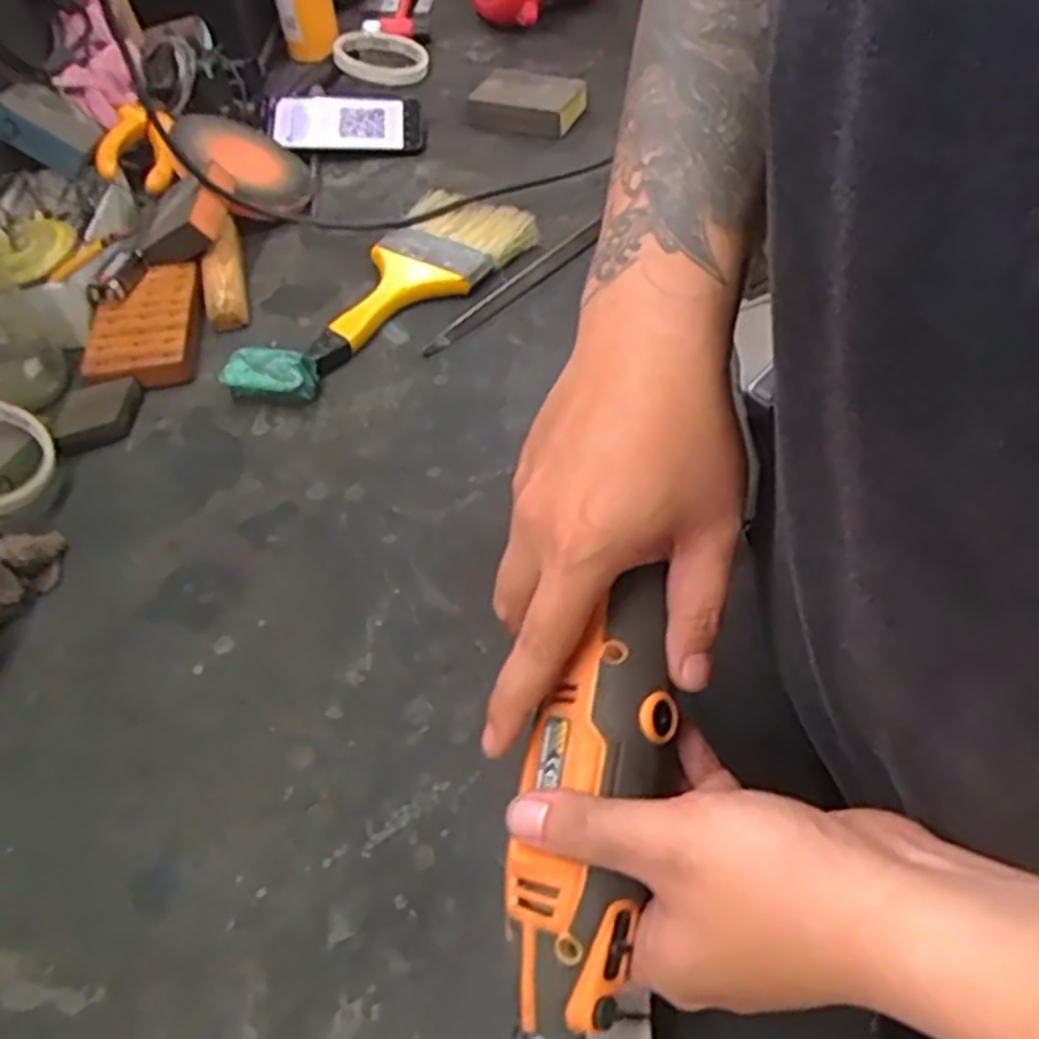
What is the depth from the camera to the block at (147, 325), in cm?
63.2
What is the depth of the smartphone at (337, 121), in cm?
80.9
